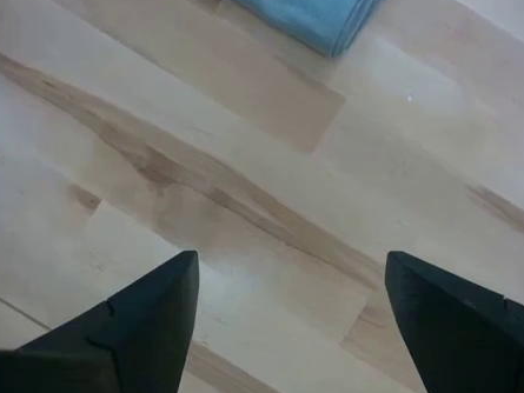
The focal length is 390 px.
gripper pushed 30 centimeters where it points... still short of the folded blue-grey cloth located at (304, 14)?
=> Nope.
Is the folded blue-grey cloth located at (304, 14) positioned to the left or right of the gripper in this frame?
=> right
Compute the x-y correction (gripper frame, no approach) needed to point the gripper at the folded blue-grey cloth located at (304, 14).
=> 1.1 centimeters right, 7.9 centimeters up.
